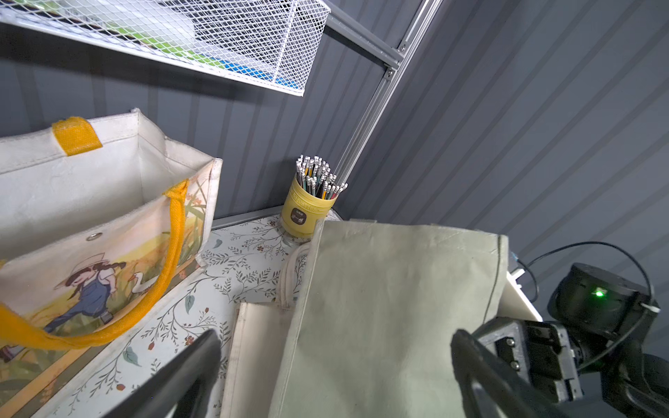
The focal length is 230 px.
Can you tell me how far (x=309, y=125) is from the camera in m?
0.577

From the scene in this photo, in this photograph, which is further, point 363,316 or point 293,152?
point 293,152

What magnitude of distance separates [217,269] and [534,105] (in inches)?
28.22

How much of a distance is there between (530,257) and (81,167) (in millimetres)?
798

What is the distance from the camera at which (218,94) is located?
38.7cm

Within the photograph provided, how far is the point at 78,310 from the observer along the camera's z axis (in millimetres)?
259

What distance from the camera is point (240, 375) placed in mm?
326

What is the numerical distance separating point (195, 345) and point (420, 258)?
0.211m

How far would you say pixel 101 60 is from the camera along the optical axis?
0.273 metres

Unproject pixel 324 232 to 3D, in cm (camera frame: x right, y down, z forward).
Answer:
(-1.3, 2.7, 28.8)

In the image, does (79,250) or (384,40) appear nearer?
(79,250)

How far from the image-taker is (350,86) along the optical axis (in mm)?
584

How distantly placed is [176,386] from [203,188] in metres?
0.306

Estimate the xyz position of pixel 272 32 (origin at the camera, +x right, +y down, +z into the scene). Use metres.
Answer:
(-0.073, -0.194, 0.276)

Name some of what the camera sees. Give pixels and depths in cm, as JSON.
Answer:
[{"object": "green bag", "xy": [391, 308], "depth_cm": 23.8}, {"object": "yellow pencil cup", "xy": [308, 214], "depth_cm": 54.3}]

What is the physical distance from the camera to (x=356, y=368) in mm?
232

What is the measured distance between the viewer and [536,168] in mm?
497

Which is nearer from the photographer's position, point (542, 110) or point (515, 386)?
point (515, 386)
